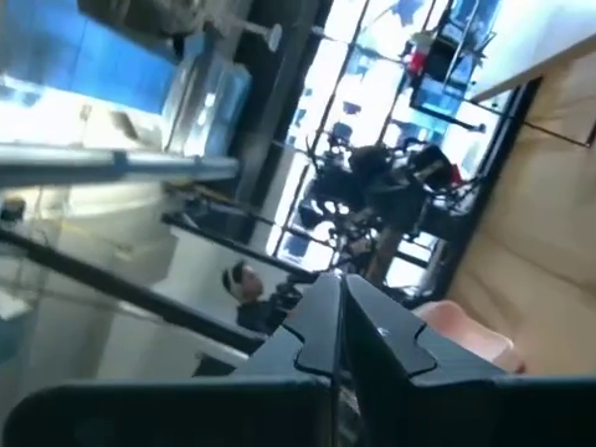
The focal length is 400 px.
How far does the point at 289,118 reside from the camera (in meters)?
3.426

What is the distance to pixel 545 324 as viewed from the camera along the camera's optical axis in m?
0.400

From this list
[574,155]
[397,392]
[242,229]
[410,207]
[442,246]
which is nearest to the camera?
[397,392]

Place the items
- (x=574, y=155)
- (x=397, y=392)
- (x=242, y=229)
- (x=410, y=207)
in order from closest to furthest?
(x=397, y=392) < (x=574, y=155) < (x=410, y=207) < (x=242, y=229)

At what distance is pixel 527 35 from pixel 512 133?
0.385m

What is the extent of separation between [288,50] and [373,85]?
765mm

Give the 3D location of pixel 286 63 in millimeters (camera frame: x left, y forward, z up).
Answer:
(96, 3405, 1340)

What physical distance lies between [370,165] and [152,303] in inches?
28.97

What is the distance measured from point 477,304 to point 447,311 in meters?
0.084

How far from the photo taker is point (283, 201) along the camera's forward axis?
11.093 ft

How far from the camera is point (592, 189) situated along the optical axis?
40.8cm

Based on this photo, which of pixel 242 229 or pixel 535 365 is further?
pixel 242 229

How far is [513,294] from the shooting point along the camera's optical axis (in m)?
0.490

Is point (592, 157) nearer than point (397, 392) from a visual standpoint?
No

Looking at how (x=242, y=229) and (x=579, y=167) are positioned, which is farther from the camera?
(x=242, y=229)

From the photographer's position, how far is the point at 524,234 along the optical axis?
523 mm

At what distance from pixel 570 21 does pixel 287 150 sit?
3187 millimetres

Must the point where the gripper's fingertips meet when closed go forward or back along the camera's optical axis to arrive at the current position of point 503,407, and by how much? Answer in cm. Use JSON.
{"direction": "back", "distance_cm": 7.2}

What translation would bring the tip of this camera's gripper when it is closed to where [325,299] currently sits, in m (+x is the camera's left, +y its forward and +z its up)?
(0.009, -0.025, 0.003)

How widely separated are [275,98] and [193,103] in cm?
69.4

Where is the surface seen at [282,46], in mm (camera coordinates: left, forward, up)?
(127, 3402, 1486)

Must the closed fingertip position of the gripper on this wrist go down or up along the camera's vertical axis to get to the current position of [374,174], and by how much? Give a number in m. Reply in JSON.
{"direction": "up", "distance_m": 0.095}

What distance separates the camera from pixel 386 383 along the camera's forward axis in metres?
0.069

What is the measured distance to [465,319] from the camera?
1.691 feet

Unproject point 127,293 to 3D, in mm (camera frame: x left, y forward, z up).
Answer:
(459, 1104, -189)

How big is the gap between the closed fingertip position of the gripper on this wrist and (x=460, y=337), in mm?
452

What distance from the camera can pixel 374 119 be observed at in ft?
11.087
